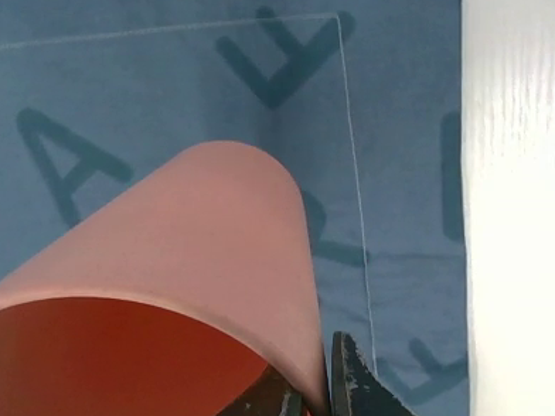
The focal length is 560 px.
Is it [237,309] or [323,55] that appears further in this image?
[323,55]

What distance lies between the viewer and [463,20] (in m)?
0.237

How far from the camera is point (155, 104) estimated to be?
0.897 ft

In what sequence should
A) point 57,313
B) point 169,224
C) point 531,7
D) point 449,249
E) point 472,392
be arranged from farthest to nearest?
1. point 472,392
2. point 449,249
3. point 531,7
4. point 57,313
5. point 169,224

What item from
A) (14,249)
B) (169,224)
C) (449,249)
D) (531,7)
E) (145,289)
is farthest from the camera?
(14,249)

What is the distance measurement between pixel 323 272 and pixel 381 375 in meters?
0.069

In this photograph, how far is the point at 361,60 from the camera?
0.818ft

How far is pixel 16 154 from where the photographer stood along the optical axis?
0.969 feet

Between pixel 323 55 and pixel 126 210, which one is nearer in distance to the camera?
pixel 126 210

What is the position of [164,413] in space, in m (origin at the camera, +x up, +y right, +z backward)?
(-0.062, -0.034, -0.165)

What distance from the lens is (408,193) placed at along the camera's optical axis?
262 mm

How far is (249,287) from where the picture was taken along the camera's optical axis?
12.0cm

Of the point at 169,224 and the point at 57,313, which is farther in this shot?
the point at 57,313

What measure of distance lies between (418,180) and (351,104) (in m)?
0.047

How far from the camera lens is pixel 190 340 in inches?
7.28

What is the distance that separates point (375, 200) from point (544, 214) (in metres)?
0.081

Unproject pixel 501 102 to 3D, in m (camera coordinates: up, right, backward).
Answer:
(0.047, 0.100, -0.243)

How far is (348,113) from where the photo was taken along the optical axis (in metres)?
0.257

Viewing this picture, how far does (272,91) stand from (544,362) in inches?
7.76

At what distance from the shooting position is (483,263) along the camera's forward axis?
0.873 ft

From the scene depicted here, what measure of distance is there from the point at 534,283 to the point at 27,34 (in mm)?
270

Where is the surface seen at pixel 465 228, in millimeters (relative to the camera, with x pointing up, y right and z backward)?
(-10, 91, -262)

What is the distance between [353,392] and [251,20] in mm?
197
